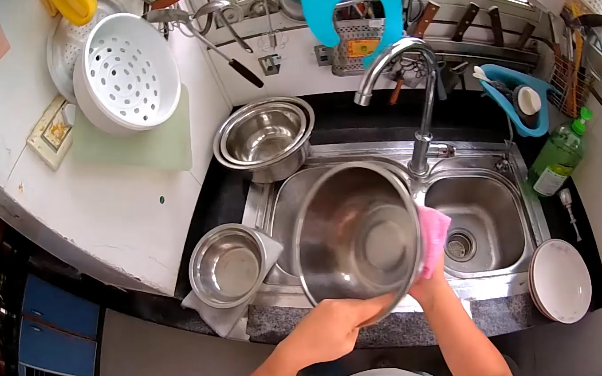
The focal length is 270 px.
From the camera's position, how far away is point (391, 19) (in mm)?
436

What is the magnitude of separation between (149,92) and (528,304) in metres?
0.898

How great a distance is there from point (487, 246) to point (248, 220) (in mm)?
695

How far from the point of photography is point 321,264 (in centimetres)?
41.2

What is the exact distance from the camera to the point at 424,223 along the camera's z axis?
314 millimetres

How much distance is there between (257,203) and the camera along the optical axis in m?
0.717

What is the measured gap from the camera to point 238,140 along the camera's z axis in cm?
75.0

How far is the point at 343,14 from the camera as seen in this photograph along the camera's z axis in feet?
1.966

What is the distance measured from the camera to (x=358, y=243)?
0.424 metres

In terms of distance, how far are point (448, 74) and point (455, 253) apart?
22.14 inches

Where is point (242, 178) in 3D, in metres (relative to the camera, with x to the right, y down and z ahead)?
(-0.184, -0.032, 0.851)

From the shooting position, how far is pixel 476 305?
17.36 inches

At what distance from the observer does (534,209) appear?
514 mm

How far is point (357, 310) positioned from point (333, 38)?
451 mm

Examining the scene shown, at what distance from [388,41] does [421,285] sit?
434 mm

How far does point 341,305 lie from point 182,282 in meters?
0.443

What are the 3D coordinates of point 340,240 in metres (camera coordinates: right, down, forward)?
(0.061, 0.082, 0.423)

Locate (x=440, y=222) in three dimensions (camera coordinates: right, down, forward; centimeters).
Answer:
(17.8, 4.2, 31.6)
